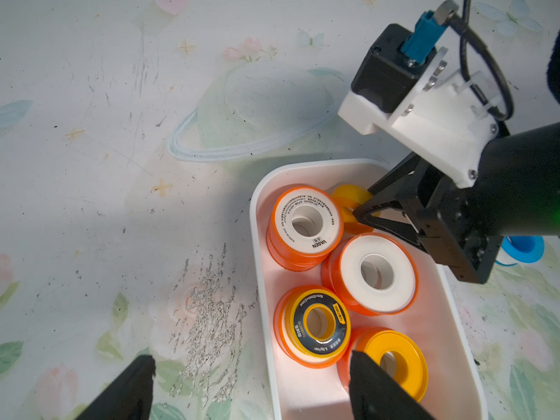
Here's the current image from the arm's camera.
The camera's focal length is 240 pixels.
1. Tap the white-faced orange roll near [304, 226] on its side nearest the blue sealing tape roll near [525, 248]. Does it scoot left or right as the camera sees it? Answer in JSON.
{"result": "left"}
2. Does the white-faced orange roll near [304, 226] sit sideways between the blue sealing tape roll near [525, 248] and the image's right edge? Answer in JSON.
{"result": "no"}
